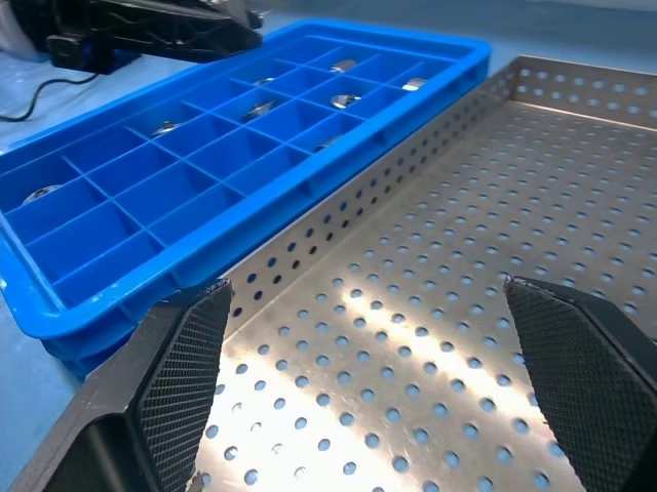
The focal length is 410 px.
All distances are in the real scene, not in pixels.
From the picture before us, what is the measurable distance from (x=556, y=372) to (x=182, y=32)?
20.5 cm

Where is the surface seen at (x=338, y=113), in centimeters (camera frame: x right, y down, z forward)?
(1.3, -10.9, 33.8)

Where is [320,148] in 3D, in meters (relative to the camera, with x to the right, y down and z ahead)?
(-0.001, -0.075, 0.321)

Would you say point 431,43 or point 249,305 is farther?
point 431,43

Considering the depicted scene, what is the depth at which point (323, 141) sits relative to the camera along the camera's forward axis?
33.2cm

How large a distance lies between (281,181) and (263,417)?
12.7 centimetres

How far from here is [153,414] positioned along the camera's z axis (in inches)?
2.38

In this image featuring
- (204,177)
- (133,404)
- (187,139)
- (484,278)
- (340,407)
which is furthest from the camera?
(187,139)

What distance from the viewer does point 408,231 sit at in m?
0.278

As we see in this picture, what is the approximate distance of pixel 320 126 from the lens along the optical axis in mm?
327

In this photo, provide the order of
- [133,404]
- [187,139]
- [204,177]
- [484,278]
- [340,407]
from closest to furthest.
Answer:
[133,404]
[340,407]
[484,278]
[204,177]
[187,139]

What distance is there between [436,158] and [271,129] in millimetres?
145

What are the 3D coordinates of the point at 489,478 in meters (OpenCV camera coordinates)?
(0.068, 0.097, 0.163)

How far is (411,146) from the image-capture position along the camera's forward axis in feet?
0.973

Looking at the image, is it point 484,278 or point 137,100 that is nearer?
point 484,278

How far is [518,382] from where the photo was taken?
0.626 feet

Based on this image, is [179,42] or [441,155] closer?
[179,42]

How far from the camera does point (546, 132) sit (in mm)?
350

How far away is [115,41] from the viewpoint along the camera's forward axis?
192 millimetres

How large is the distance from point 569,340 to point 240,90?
0.412 metres

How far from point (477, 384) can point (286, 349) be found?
9.9cm

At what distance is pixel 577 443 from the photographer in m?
0.073

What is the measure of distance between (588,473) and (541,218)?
0.235 m
